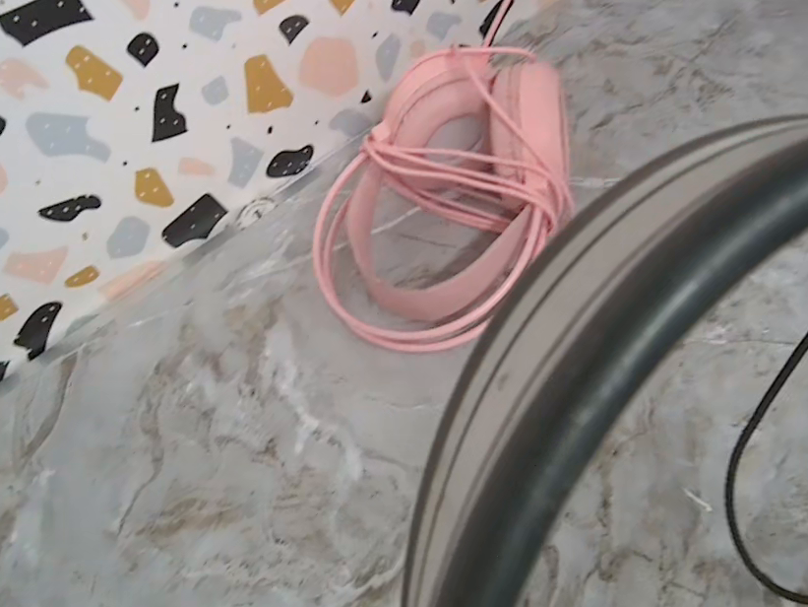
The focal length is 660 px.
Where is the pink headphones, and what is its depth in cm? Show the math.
Location: (502, 191)
Edges: (408, 71), (572, 197)
Span in pixels = √((572 - 408)² + (197 - 71)²) = 207 px
True span ≈ 15.3 cm
Distance from the camera = focal length × true span / span in pixels = 660 × 15.3 / 207 = 48.8 cm
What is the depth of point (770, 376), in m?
0.414
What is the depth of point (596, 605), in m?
0.362
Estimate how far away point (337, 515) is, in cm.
41.8
